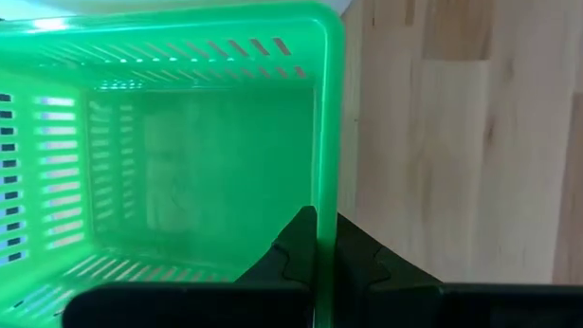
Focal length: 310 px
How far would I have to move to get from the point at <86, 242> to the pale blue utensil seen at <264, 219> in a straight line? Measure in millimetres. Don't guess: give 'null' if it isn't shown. null
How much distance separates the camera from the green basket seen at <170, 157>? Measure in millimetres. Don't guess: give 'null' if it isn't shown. 194 mm
